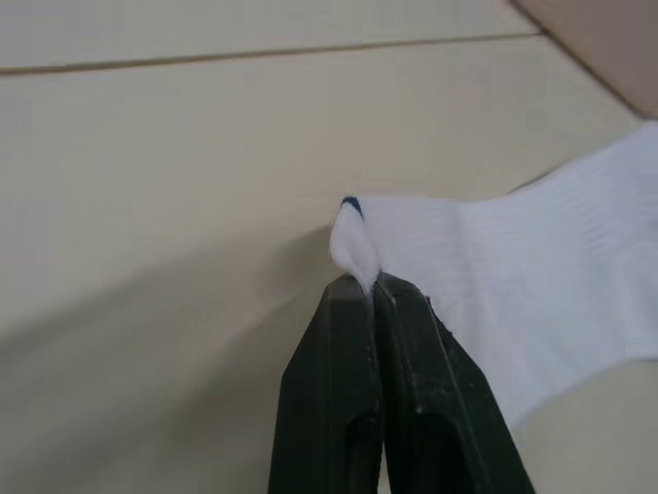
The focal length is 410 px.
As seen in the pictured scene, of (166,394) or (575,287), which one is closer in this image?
(166,394)

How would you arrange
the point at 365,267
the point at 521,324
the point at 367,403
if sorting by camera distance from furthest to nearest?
1. the point at 521,324
2. the point at 365,267
3. the point at 367,403

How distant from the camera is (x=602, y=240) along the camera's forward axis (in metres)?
0.162

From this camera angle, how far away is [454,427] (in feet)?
0.184

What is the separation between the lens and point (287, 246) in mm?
133

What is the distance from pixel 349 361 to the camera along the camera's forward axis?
0.062 m

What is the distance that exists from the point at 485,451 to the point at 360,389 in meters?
0.019

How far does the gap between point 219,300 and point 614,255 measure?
0.151 m

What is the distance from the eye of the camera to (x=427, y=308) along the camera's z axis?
0.075 m

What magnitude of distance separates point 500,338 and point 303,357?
0.249 feet

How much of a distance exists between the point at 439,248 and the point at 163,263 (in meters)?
0.082

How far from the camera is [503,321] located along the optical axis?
0.122 m

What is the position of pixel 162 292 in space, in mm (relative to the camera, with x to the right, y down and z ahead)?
(-47, 14, 116)

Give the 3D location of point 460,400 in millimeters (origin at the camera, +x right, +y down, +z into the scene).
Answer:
(19, 23, 60)

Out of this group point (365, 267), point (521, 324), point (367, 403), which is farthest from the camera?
point (521, 324)

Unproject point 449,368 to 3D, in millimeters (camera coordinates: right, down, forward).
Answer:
(19, 20, 64)

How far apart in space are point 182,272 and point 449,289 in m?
0.078

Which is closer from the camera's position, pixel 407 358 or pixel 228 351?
pixel 407 358

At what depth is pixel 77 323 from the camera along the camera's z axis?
10.6cm

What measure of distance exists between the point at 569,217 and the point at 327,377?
143mm

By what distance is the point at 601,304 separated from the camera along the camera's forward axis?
0.484 ft

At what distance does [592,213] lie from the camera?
167 mm
